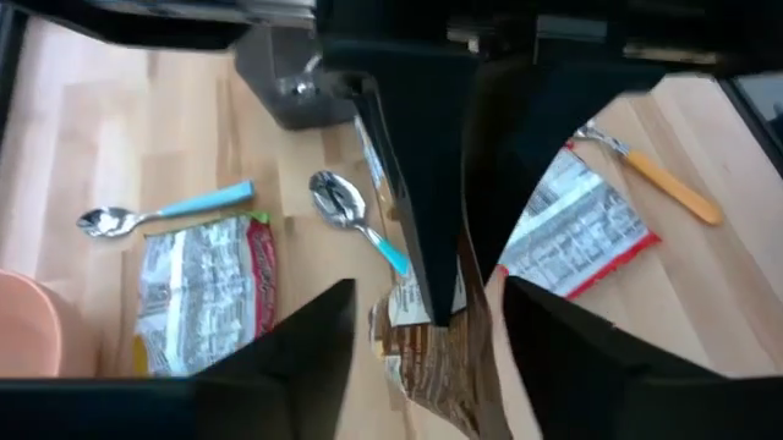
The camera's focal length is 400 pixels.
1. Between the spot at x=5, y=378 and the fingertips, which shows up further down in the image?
the spot at x=5, y=378
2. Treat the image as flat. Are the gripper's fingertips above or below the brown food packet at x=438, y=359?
above
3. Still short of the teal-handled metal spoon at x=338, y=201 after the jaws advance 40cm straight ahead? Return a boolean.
false
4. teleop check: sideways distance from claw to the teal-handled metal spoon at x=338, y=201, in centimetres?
left by 6.0cm
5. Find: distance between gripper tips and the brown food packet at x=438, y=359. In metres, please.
0.023m
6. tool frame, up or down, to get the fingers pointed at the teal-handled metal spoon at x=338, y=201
down
